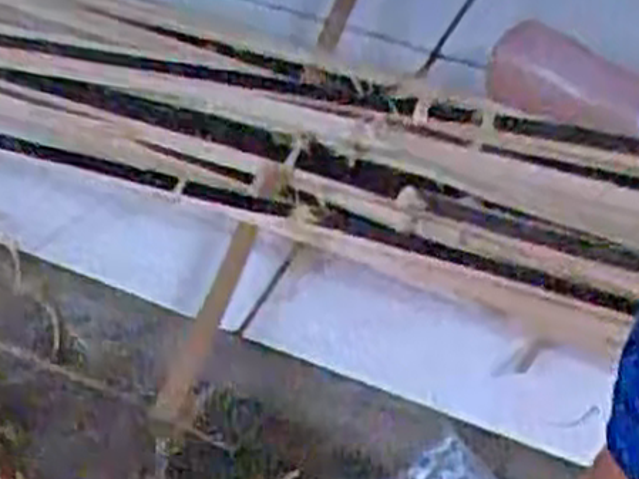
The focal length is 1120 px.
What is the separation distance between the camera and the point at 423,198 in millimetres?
835

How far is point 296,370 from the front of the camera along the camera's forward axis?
2.651ft

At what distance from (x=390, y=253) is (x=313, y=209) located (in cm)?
7.8

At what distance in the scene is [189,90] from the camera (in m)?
0.892

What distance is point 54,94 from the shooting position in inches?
36.78

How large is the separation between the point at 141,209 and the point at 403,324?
0.226 metres

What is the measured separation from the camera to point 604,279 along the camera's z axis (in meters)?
0.789

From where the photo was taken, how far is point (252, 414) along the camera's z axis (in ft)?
2.623

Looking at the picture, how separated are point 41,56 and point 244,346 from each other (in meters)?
0.306

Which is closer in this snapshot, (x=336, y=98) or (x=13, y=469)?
(x=13, y=469)

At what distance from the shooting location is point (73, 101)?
3.061 feet

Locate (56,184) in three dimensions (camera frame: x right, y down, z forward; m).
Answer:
(-0.210, -0.044, 0.891)

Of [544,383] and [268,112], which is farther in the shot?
[268,112]

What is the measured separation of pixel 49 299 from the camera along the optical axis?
866 millimetres

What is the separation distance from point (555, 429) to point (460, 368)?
78 millimetres

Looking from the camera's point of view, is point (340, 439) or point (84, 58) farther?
point (84, 58)

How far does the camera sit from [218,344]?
824 millimetres

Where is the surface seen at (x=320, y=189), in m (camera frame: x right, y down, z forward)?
(0.001, -0.038, 0.855)

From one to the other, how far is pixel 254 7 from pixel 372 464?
54.3cm

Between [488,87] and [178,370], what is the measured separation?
0.377m

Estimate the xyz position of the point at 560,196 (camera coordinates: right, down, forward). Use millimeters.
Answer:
(174, -31, 821)
